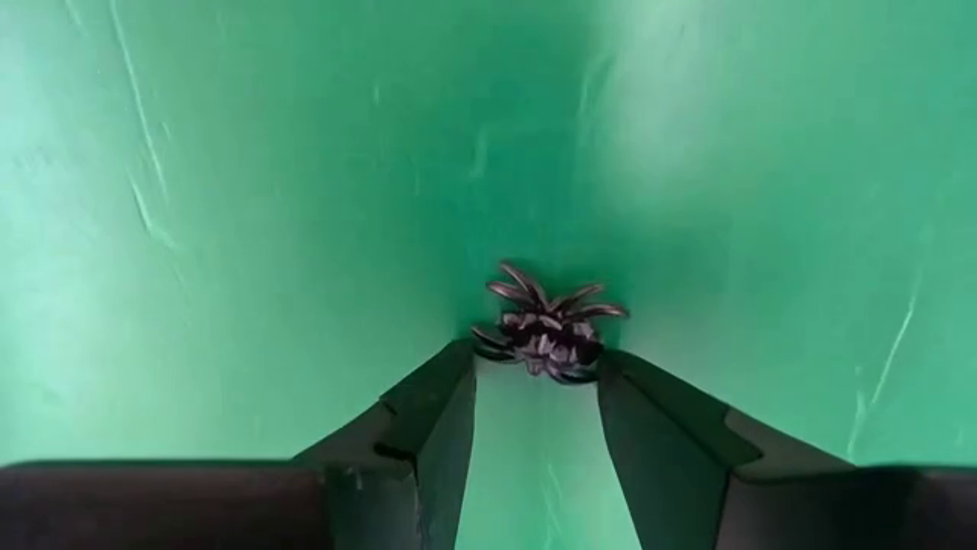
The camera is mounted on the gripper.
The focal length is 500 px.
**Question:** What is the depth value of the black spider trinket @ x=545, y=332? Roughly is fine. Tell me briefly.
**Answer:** Seen from the camera, the black spider trinket @ x=545, y=332 lies at a depth of 4 inches.

